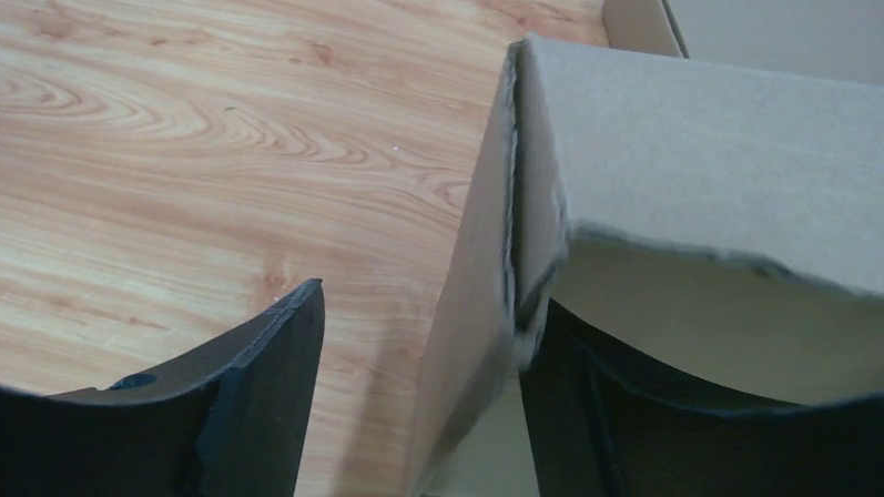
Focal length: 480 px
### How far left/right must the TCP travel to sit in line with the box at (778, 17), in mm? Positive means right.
226

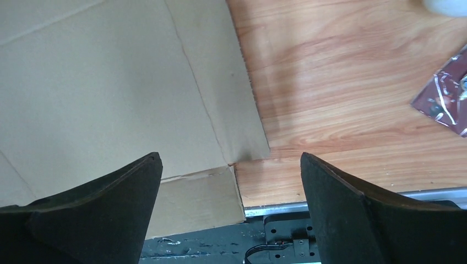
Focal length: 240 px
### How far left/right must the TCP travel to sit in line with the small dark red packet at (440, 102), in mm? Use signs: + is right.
190

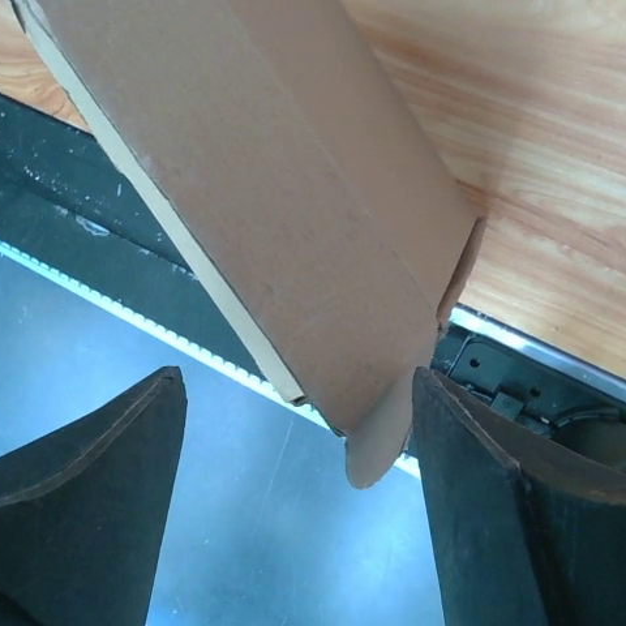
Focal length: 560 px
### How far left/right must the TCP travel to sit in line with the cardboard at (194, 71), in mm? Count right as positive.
-25

